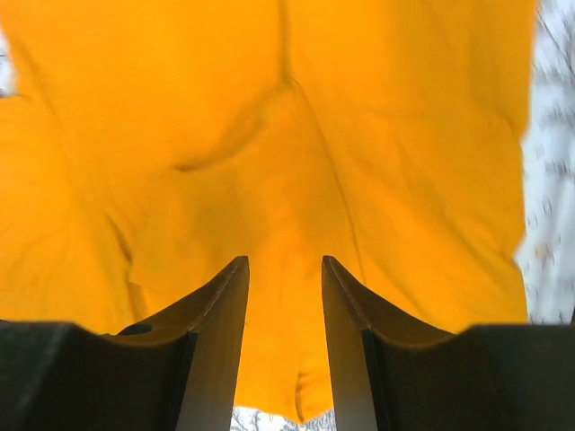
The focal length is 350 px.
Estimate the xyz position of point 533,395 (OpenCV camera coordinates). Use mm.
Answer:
(21, 15, 30)

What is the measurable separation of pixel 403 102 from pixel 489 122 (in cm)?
5.0

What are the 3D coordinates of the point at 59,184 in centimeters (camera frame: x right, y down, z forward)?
(-14.9, -2.3, 22.8)

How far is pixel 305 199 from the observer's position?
220 mm

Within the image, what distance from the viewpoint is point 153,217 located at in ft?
0.754

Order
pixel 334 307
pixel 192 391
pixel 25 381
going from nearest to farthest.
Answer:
pixel 25 381 → pixel 192 391 → pixel 334 307

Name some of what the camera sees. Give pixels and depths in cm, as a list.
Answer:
- shirt (269,135): 20.4 cm

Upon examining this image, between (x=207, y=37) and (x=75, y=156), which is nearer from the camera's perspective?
(x=207, y=37)

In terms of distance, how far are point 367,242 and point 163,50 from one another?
6.61 inches

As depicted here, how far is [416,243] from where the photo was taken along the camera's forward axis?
0.221 metres

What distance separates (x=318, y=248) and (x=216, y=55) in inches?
5.15

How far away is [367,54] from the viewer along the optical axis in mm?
194

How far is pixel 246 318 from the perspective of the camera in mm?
248

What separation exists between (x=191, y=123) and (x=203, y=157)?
0.021m

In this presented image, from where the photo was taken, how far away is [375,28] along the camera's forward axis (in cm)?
19.1

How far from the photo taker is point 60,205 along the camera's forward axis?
232mm

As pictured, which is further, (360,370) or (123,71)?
(123,71)

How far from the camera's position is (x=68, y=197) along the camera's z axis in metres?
0.230
